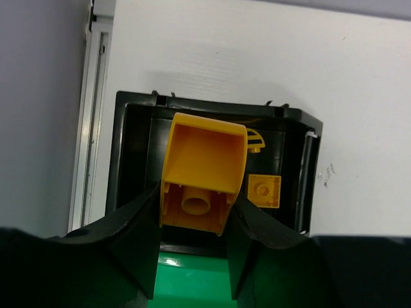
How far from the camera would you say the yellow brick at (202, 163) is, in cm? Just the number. 11.2
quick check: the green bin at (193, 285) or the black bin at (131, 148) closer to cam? black bin
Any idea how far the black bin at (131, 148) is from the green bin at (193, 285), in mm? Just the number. 166
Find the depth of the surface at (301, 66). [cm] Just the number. 26.3
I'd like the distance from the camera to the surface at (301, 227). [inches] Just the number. 9.0
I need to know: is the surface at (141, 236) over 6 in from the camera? No.
